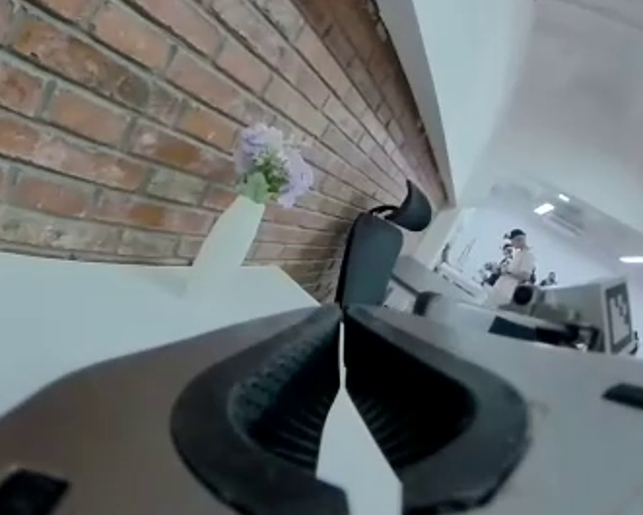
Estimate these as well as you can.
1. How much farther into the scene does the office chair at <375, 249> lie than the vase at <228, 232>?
27.1 in
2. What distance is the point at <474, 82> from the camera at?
39.5 in
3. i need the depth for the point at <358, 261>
42.3 in
